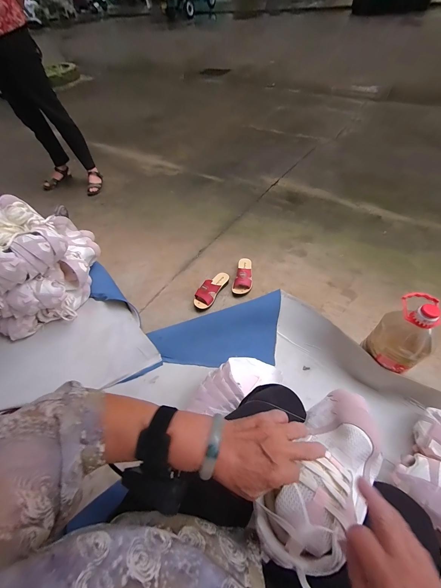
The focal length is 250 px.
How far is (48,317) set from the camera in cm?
104.5

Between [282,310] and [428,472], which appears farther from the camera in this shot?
[282,310]

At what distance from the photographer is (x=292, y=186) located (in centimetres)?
188.7

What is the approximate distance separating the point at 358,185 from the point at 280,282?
1.280m

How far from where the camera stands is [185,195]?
69.17 inches

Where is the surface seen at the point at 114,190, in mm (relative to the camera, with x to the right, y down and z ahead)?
(-801, -780, 1886)

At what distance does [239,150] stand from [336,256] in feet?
4.923

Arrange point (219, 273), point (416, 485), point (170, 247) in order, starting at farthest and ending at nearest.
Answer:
point (170, 247), point (219, 273), point (416, 485)

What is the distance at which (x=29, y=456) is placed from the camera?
0.713ft

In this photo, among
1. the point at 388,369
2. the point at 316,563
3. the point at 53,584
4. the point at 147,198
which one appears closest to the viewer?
the point at 53,584

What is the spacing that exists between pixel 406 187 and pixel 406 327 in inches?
64.22

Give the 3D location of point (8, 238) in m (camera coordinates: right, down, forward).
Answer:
(-0.738, -0.192, 0.865)

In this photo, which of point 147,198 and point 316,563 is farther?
point 147,198

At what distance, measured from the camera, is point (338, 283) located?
3.966 ft

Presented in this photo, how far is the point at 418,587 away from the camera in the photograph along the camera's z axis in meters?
0.204

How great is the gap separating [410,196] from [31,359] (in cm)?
243.7

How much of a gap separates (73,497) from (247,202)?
5.404 feet

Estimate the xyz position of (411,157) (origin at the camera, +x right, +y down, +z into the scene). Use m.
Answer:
(1.429, -1.017, 1.898)

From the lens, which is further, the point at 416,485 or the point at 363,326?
the point at 363,326

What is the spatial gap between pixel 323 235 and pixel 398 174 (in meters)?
1.003

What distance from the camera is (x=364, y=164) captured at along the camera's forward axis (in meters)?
1.913

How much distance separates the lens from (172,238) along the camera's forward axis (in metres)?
1.475

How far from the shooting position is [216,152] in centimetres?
227.0
